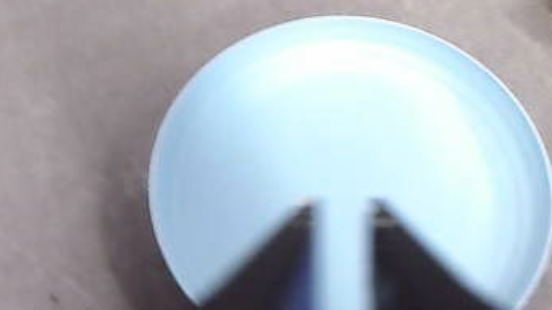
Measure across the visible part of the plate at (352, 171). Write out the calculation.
True size ≈ 20.0 cm
Edges: (170, 270), (525, 111)
Size in the image = √((525 - 170)² + (270 - 111)²) = 389 px
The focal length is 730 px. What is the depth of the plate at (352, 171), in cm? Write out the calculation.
Distance from the camera = focal length · true size / size in the image = 730 · 20.0 / 389 = 37.5 cm
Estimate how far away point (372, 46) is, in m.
0.426
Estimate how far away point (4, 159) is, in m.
0.382
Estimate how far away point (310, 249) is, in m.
0.117
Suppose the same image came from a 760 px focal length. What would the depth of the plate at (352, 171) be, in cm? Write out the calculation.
Distance from the camera = focal length · true size / size in the image = 760 · 20.0 / 389 = 39.1 cm
